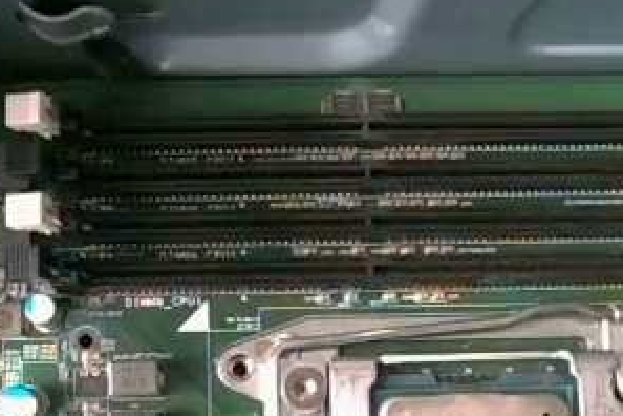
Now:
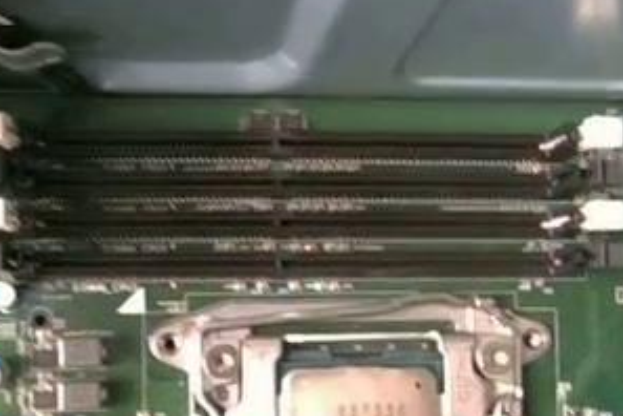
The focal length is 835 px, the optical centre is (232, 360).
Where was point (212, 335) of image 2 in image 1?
[292, 356]
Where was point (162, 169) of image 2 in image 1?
[229, 160]
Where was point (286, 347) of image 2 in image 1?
[382, 371]
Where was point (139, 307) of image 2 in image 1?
[203, 325]
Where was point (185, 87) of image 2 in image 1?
[256, 65]
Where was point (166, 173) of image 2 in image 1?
[234, 165]
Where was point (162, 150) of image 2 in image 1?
[229, 138]
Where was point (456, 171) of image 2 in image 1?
[583, 157]
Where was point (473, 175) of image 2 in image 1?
[604, 161]
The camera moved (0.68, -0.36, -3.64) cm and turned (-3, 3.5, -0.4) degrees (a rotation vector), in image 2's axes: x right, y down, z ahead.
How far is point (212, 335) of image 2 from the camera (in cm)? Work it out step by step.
In image 1: (292, 356)
Lens distortion: small
Corrected for the turn = (292, 356) rotated by (3, -3.5, 0.4) degrees = (241, 313)
Disparity in x = 241 - 212 = 29 px
Pixels from centre = 241 - 232 = 9 px
Depth = (focal length · move right - pixels from centre · move ahead) / disparity = (835 · 0.68 - 9 · (-3.64)) / 29 = (567.8 - (-32.76)) / 29 = 600.56 / 29 = 20.7 cm
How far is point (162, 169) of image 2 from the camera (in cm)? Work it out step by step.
In image 1: (229, 160)
Lens distortion: small
Corrected for the turn = (229, 160) rotated by (3, -3.5, 0.4) degrees = (179, 112)
Disparity in y = 112 - 169 = -57 px
Pixels from centre = 112 - 360 = -248 px
Depth = (focal length · move down - pixels from centre · move ahead) / disparity = (835 · (-0.36) - (-248) · (-3.64)) / (-57) = (-300.6 - 902.72) / (-57) = -1203.32 / (-57) = 21.1 cm
